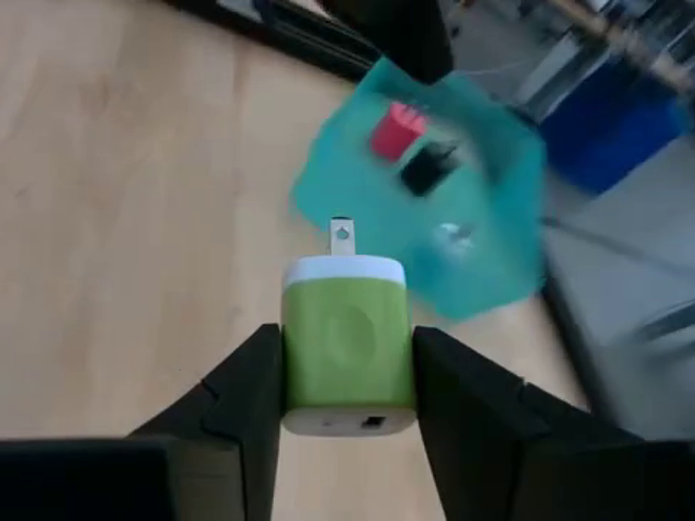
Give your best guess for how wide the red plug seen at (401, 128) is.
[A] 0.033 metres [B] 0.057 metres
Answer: A
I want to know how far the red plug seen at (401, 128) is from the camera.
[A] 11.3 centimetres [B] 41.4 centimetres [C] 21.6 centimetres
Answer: B
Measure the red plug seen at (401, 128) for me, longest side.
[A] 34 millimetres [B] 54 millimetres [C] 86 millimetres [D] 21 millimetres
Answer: B
